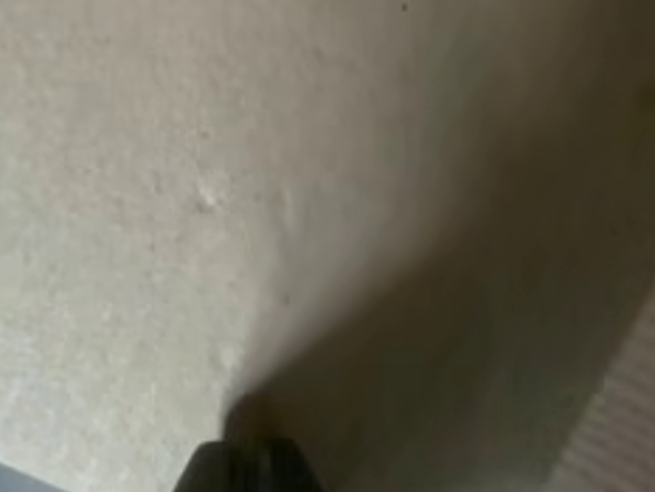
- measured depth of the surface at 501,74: 8cm
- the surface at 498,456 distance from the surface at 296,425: 2cm
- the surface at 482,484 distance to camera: 10cm
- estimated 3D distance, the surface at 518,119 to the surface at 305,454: 4cm
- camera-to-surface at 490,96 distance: 9cm
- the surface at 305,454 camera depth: 10cm
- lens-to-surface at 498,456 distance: 10cm
